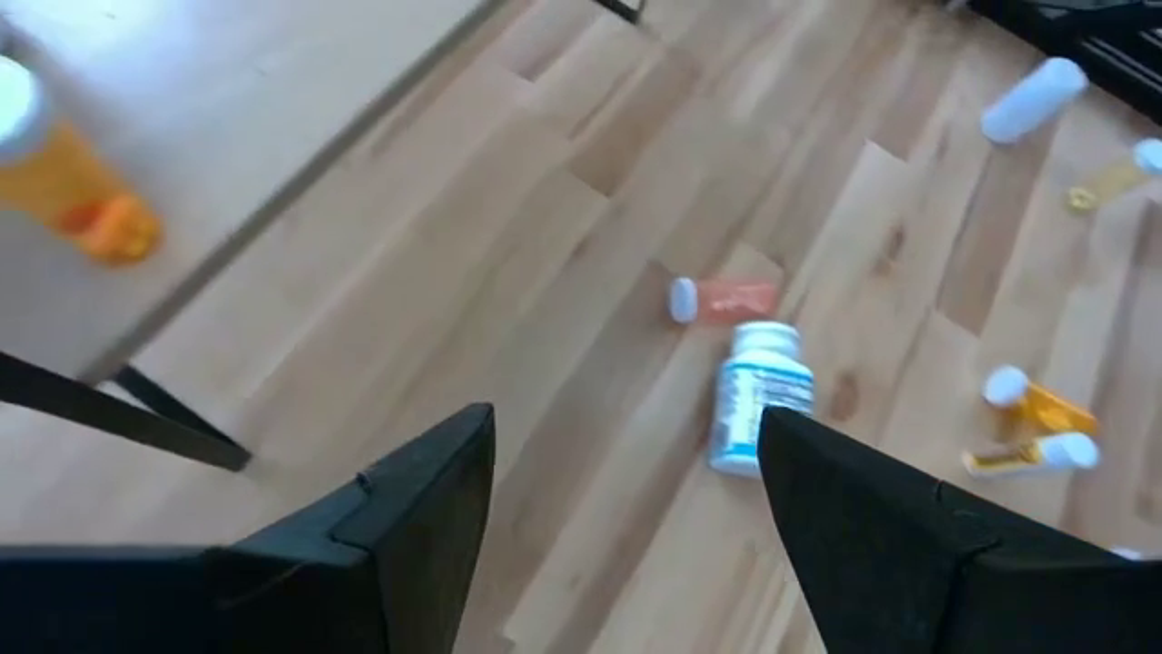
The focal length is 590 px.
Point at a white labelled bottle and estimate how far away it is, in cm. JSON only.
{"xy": [1035, 100], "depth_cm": 43.1}
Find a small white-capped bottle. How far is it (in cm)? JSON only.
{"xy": [765, 378], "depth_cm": 32.3}
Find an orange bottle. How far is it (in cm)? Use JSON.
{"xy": [62, 188], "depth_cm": 14.6}
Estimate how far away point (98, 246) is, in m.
0.170
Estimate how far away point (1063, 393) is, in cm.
40.0
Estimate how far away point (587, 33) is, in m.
0.431
